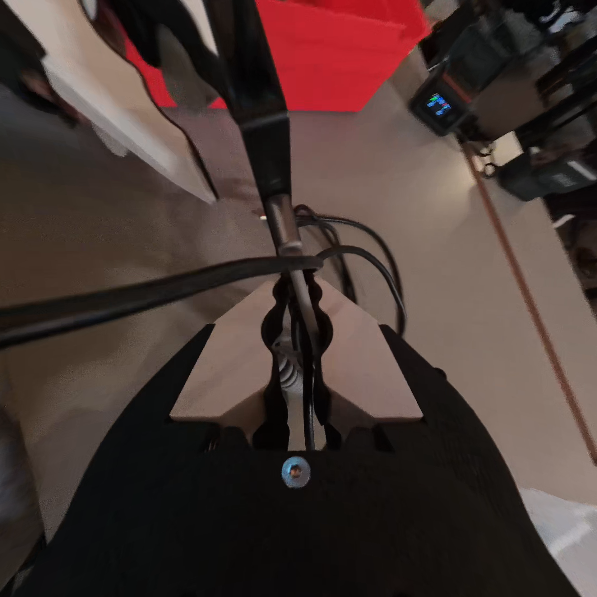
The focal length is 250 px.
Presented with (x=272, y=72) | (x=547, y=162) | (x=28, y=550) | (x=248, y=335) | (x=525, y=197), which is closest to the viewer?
(x=272, y=72)

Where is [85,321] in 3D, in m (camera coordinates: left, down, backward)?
(0.042, 0.004, -0.049)

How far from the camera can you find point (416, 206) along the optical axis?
34.5 cm

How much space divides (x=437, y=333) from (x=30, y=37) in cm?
36.9

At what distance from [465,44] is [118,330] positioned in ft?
1.77

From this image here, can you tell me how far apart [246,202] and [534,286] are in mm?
465

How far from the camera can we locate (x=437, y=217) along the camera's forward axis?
0.36m

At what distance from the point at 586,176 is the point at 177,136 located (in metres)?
0.54

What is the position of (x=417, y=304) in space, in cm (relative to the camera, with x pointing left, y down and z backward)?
(-14.7, 0.8, -31.1)

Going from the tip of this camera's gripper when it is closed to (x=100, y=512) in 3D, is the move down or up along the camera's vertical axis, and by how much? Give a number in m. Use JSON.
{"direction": "down", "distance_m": 0.055}

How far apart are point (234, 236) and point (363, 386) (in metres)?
0.21

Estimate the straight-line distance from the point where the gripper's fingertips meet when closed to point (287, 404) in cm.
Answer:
13.5

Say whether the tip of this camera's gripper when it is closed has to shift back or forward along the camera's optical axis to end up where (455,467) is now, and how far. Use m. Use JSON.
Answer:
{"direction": "back", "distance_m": 0.099}

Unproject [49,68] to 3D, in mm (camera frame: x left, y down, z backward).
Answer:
(82, -76, -82)

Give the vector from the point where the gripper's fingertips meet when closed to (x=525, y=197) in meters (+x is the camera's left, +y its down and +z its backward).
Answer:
(-0.395, -0.162, -0.283)

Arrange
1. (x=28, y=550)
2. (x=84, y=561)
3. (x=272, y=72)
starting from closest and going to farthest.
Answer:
1. (x=84, y=561)
2. (x=272, y=72)
3. (x=28, y=550)

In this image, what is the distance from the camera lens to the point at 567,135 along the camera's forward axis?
2233 millimetres

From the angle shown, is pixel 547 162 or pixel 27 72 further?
pixel 547 162

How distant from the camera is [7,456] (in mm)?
221

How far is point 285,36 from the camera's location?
8.21 inches

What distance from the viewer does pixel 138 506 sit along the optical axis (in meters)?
0.05

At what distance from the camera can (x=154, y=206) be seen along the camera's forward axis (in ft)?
0.73

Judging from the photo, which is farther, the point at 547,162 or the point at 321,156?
the point at 547,162

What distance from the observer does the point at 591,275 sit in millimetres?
1887

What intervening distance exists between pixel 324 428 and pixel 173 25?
28.3cm

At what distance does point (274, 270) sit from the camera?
0.282 feet

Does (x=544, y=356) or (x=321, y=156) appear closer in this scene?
(x=321, y=156)
